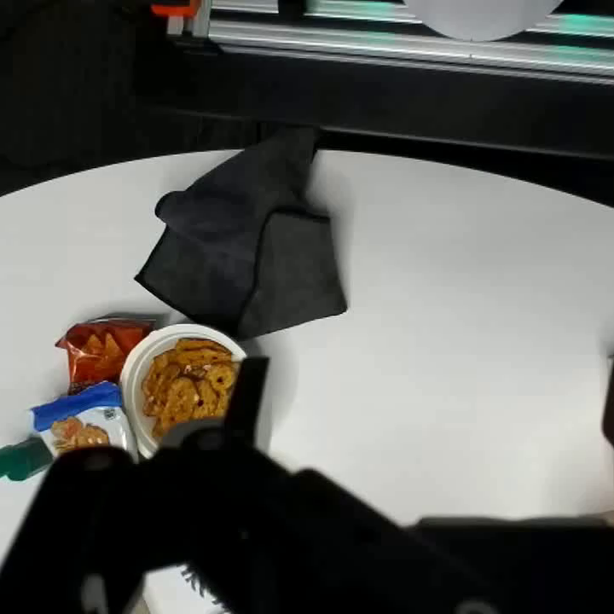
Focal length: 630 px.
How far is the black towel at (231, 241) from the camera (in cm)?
63.7
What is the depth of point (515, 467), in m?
0.620
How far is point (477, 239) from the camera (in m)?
0.605
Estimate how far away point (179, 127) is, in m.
1.425
